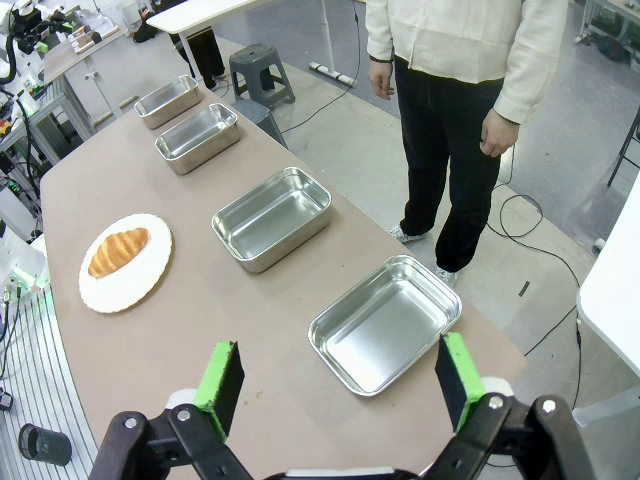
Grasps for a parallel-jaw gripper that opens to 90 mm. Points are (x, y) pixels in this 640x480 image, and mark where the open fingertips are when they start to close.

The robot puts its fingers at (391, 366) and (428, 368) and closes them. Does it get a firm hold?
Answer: No

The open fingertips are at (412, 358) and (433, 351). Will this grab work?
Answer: No

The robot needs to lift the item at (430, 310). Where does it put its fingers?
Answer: [[421, 335], [441, 355]]

